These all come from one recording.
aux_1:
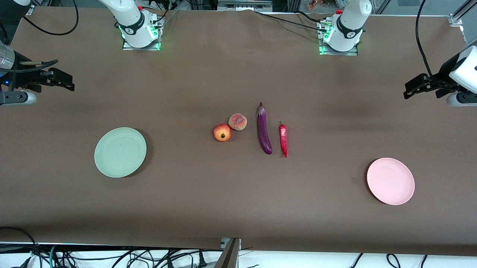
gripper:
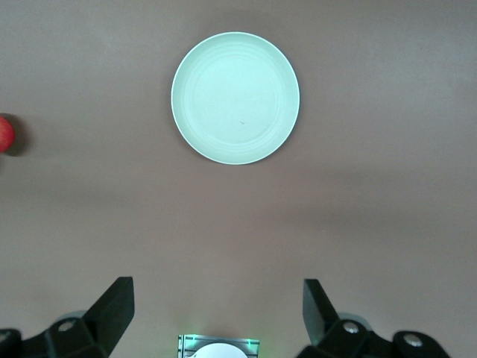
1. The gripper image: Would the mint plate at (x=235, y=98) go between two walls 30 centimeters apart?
Yes
